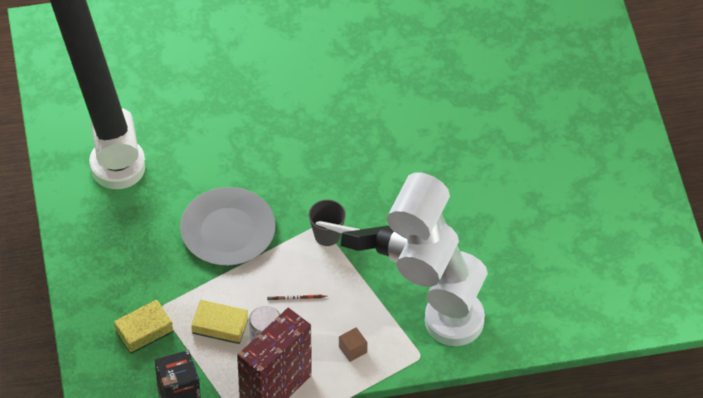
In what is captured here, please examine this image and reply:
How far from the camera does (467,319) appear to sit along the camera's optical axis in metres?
5.232

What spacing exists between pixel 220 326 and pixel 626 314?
832 mm

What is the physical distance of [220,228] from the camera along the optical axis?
5411mm

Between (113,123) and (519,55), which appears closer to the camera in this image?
(113,123)

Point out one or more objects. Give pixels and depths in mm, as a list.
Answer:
- sponge [143, 327]: 5226 mm
- plate [227, 225]: 5415 mm

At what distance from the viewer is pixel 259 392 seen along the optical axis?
504.8 centimetres

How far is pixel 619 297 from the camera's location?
5.323m

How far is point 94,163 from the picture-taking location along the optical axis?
215.24 inches

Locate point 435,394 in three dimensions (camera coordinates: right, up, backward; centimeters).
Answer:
(19.4, -45.0, -596.2)

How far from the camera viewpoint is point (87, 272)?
534.9cm

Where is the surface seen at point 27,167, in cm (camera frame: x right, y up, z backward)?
(-79.3, 7.8, -632.8)

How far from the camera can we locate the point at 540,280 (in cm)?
534.5

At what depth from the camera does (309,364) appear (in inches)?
203.21

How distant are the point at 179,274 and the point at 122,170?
0.273 meters

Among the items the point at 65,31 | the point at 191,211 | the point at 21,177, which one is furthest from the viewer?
the point at 21,177

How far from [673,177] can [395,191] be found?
1.944 feet

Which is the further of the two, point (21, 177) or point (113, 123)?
point (21, 177)

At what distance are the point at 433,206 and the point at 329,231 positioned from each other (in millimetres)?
407
